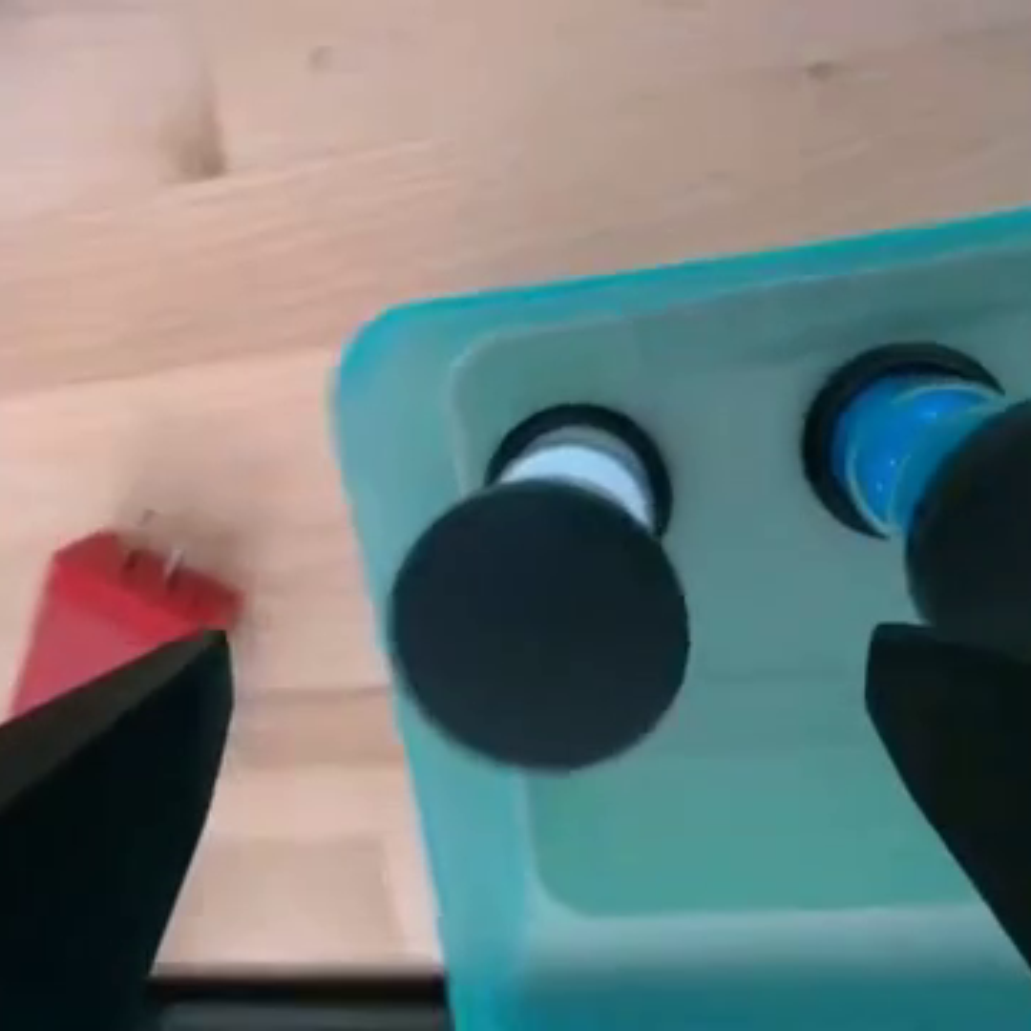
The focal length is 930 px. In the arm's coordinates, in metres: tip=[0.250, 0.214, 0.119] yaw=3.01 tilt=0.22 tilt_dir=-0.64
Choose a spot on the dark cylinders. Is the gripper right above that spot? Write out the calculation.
Dark cylinders: pixel (536, 620)
Spot straight below the gripper: (585, 586)
Gap right in the picture ≈ -0.007 m
Gap up in the picture ≈ -0.006 m
Picture right, in the arm's axes = (cos(yaw), sin(yaw)) = (cos(3.01), sin(3.01)) = (-0.991, 0.131)
Picture up, in the arm's axes = (-sin(yaw), cos(yaw)) = (-0.131, -0.991)
Move = gap right · picture right + gap up · picture up = -0.007 · (-0.991, 0.131) + (-0.006) · (-0.131, -0.991) = (0.008, 0.005) m
New position = tip + move = (0.250, 0.214) + (0.008, 0.005) = (0.258, 0.219) m
Distance to move = √(0.008² + 0.005²) = 0.009 m
Lined up (within 0.02 m)? 0.009 < 0.02, so yes
